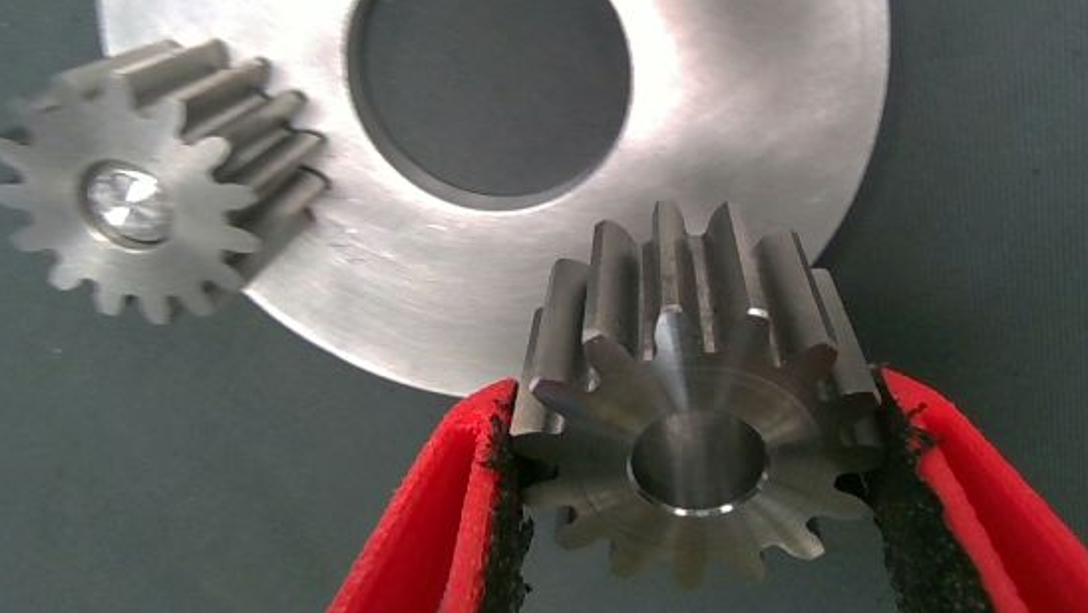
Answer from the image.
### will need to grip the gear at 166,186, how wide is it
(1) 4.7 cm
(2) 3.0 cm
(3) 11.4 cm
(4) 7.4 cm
1

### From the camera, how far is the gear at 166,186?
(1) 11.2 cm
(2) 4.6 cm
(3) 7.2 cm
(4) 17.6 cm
1

